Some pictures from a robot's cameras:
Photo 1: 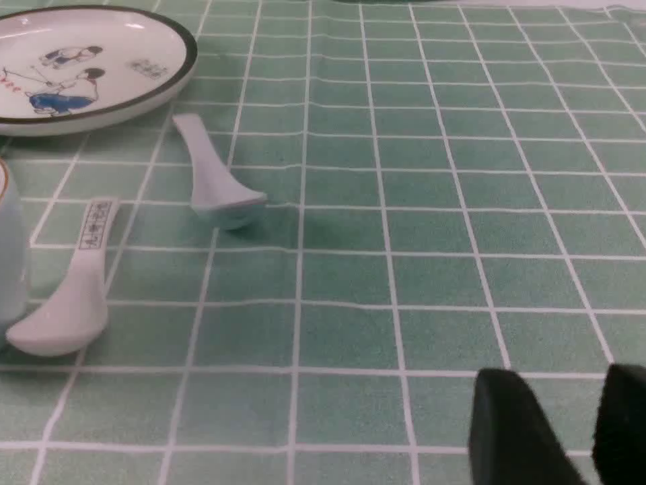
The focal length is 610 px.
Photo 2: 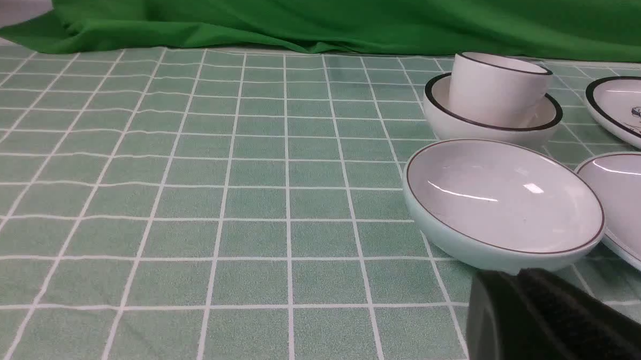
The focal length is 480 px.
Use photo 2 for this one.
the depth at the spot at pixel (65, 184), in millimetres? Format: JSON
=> {"answer_mm": 362}
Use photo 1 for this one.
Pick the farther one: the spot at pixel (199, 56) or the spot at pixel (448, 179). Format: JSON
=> {"answer": "spot at pixel (199, 56)"}
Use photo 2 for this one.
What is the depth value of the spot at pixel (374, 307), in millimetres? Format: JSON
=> {"answer_mm": 287}
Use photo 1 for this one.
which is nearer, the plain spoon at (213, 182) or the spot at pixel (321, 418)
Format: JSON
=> {"answer": "spot at pixel (321, 418)"}
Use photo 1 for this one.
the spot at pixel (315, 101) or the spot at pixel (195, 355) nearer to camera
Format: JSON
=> {"answer": "spot at pixel (195, 355)"}
